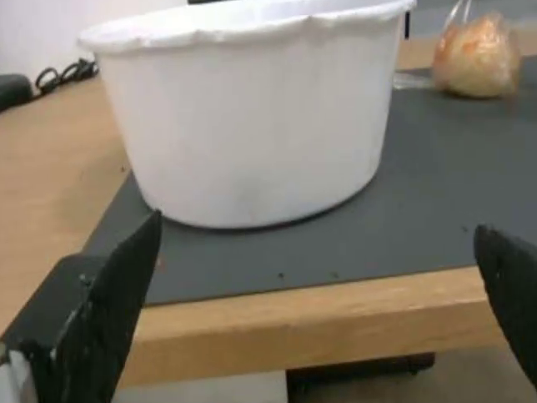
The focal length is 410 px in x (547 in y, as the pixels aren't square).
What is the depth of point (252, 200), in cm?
24.4
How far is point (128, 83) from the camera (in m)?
0.225
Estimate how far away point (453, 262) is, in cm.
21.7
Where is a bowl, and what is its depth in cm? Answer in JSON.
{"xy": [252, 101], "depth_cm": 21.4}
